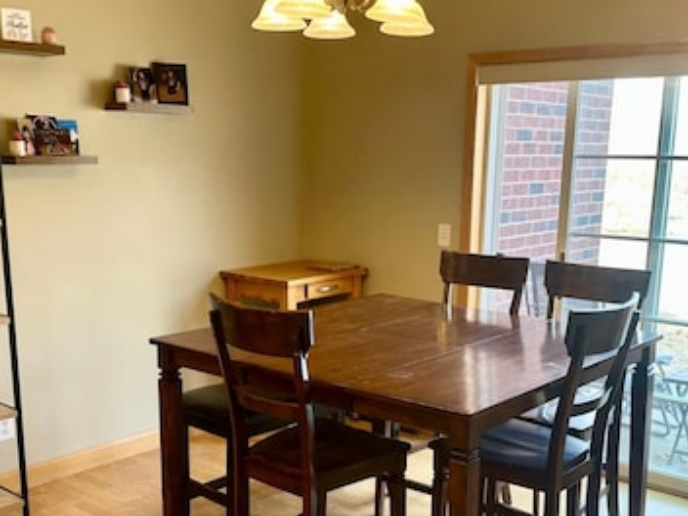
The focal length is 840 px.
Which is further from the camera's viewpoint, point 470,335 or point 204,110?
point 204,110

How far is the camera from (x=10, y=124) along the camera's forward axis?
358cm

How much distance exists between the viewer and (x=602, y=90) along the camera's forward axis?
12.9ft

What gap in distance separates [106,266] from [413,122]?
68.1 inches

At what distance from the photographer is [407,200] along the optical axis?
4521 millimetres

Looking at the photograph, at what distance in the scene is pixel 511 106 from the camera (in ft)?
13.9

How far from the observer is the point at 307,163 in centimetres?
497

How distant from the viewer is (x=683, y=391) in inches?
149

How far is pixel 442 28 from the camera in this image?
169 inches

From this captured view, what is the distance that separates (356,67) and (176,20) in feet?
3.31

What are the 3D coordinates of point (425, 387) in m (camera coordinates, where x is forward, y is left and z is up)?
(2.35, -0.23, -0.37)

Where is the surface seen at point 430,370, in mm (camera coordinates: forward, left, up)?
(2544, -266, -344)

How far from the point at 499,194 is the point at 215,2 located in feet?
5.67

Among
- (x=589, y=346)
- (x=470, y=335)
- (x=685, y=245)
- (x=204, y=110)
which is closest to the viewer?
(x=589, y=346)

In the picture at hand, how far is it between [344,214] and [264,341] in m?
2.52

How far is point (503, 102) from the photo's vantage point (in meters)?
4.25

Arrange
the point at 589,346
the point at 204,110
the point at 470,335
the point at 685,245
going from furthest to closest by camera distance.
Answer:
the point at 204,110, the point at 685,245, the point at 470,335, the point at 589,346

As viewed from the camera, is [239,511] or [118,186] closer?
[239,511]

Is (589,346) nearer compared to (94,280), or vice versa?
(589,346)

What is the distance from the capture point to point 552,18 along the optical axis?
3.93 metres

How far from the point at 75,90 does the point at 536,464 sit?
258 cm

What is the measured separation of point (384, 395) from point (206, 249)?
7.77 ft

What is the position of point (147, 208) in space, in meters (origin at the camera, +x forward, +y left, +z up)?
(4.15, 0.96, 0.24)
